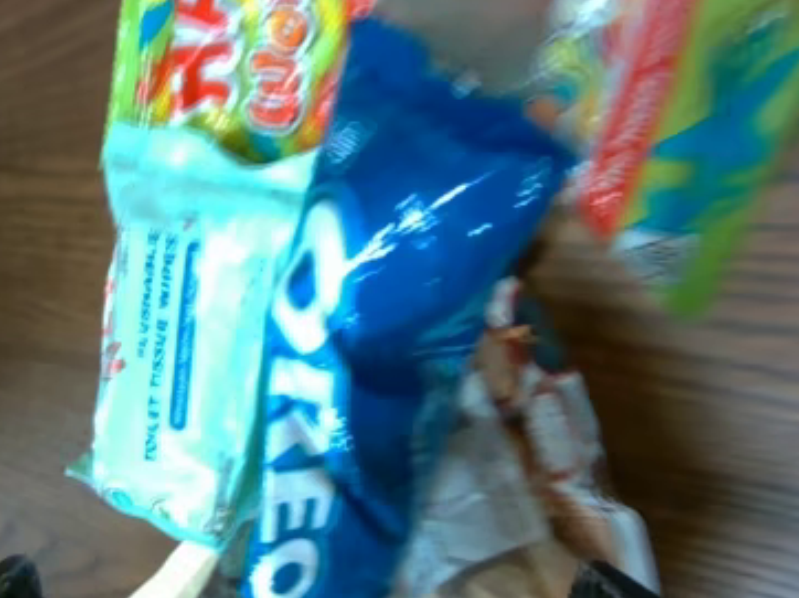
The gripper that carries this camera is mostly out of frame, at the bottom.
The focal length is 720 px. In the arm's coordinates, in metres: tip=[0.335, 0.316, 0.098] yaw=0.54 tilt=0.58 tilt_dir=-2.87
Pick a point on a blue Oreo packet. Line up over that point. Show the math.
Blue Oreo packet: pixel (435, 182)
Spot straight below the gripper: (504, 398)
Error right in the image ≈ -0.006 m
Error up in the image ≈ 0.050 m
Image right, in the arm's axes = (cos(yaw), sin(yaw)) = (cos(0.54), sin(0.54)) = (0.858, 0.514)
Image up, in the arm's axes = (-sin(yaw), cos(yaw)) = (-0.514, 0.858)
Move = error right × image right + error up × image up = -0.006 × (0.858, 0.514) + 0.050 × (-0.514, 0.858) = (-0.031, 0.040) m
Target = tip + move = (0.335, 0.316) + (-0.031, 0.040) = (0.304, 0.356) m
Length of the move = √((-0.031)² + 0.040²) = 0.051 m
Lined up before the move (within 0.02 m)? 0.051 ≥ 0.02, so no
